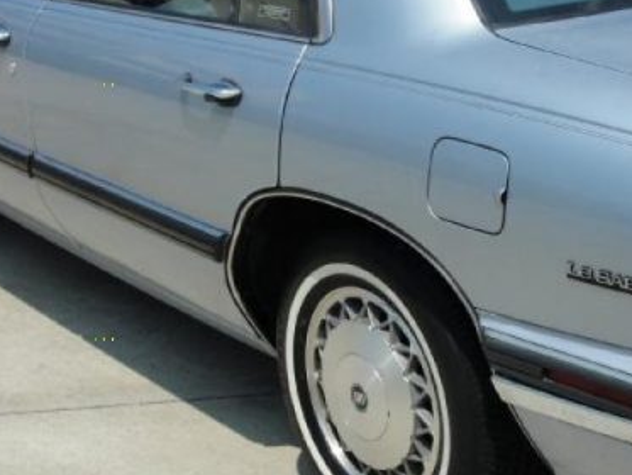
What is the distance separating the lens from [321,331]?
3800 mm

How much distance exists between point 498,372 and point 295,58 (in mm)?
909

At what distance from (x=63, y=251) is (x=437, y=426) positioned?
111 inches

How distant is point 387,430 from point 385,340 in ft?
0.66

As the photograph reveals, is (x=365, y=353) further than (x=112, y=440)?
No

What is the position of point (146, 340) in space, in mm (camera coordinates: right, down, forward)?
(-514, 312, 5124)

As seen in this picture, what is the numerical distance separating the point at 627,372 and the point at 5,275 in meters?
3.29

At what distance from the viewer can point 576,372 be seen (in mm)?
3036

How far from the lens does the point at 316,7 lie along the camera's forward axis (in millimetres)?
3694

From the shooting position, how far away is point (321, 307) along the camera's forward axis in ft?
12.4

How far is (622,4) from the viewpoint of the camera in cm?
350

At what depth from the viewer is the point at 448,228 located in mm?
3229

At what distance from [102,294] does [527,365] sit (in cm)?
268

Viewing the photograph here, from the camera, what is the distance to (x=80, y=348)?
5107 millimetres

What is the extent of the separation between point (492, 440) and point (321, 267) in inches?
22.9

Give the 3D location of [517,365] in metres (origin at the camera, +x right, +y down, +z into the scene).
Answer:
(0.38, 0.24, 3.15)

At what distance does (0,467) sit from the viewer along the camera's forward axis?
14.1ft

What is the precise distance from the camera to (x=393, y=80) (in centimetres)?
341

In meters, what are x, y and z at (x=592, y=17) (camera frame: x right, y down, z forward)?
(0.57, -0.45, 3.42)
